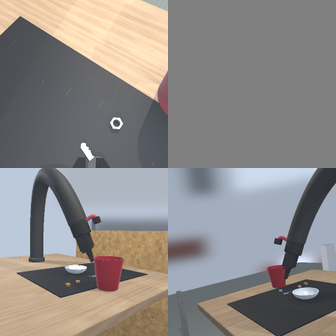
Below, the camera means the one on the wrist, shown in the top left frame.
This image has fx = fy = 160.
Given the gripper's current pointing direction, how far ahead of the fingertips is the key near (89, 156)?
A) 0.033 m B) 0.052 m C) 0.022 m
B
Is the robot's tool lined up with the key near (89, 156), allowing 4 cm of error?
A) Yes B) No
A
